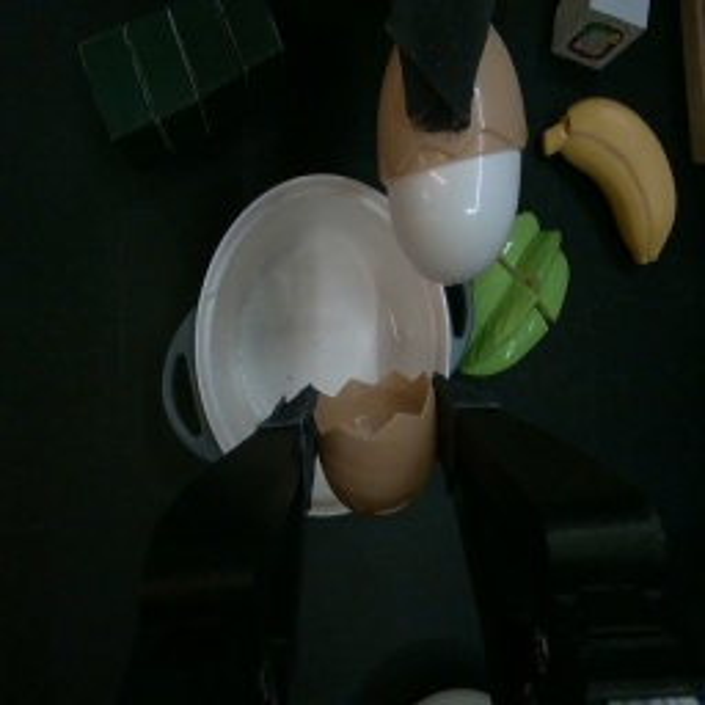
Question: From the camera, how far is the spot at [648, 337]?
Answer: 25.9 cm

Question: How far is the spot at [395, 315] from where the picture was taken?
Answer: 22.8 cm

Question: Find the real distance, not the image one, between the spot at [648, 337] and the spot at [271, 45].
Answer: 24.7 cm

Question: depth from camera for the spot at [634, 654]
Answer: 6.6 cm

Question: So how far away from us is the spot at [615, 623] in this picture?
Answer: 6.9 cm

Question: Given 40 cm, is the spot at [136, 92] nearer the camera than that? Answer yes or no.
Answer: yes

